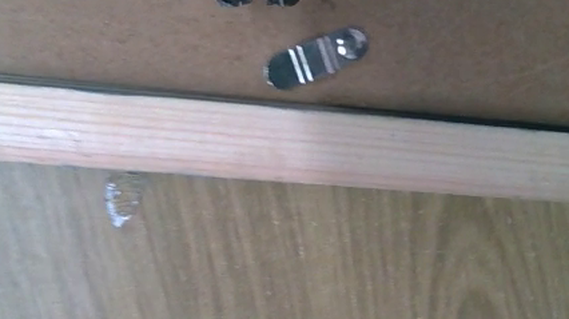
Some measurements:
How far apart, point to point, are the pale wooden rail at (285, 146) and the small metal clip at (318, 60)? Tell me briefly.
Approximately 2.1 centimetres.
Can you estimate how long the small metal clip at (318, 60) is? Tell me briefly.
Roughly 2.3 centimetres.
